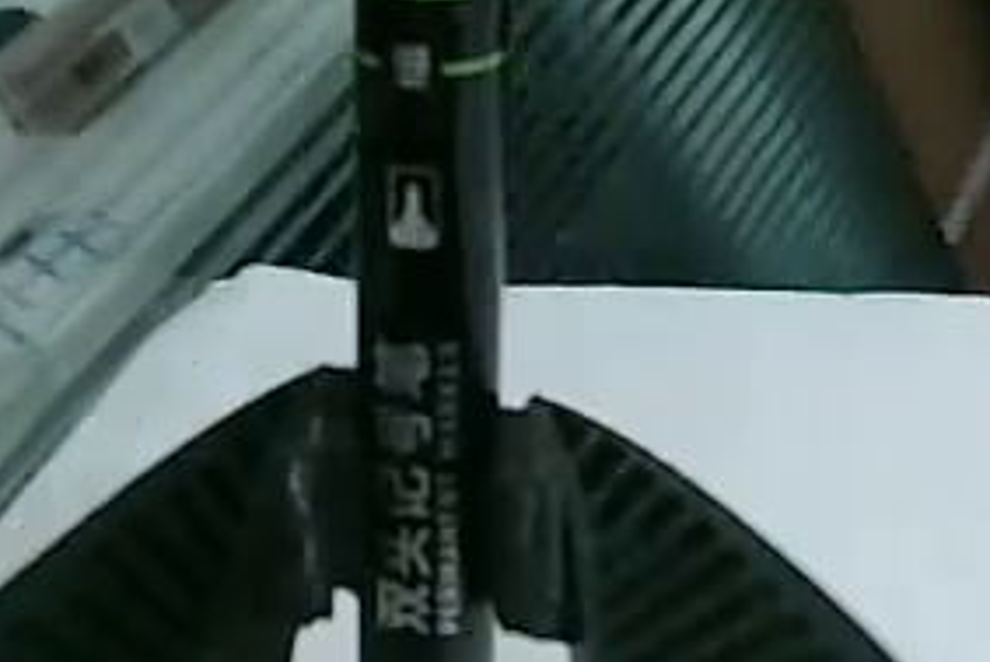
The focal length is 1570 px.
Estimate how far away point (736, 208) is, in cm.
122.1
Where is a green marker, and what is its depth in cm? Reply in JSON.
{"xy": [414, 348], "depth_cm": 13.0}
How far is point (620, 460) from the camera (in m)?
0.123
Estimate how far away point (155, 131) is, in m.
0.847
